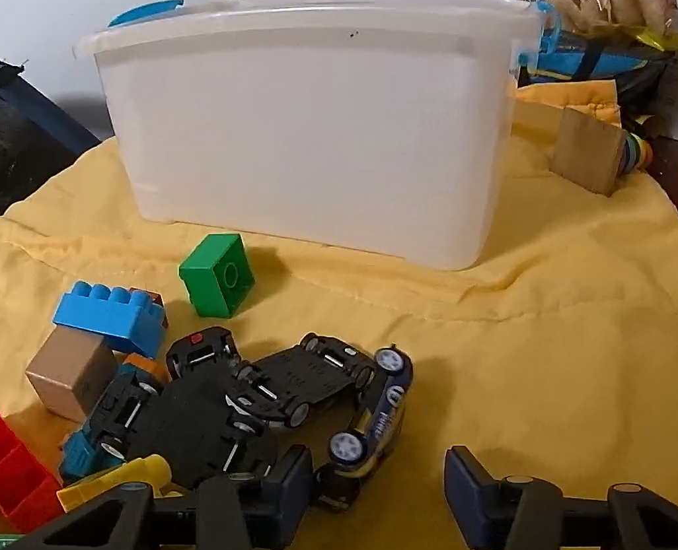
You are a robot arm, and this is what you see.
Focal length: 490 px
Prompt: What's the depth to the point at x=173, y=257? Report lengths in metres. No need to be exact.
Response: It's 0.28 m away.

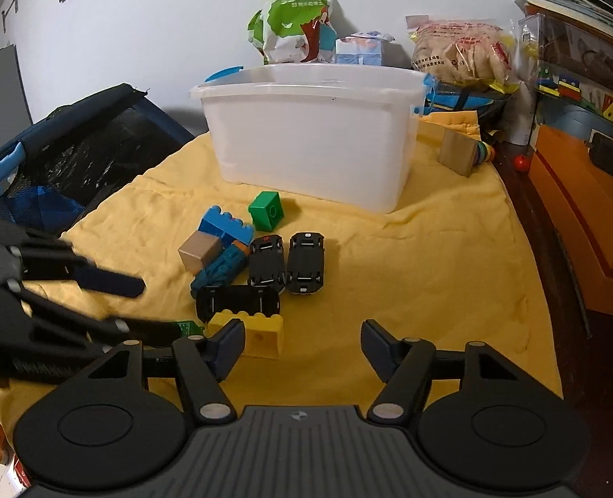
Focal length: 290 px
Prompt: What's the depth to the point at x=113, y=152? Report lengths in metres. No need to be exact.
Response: It's 0.84 m away.

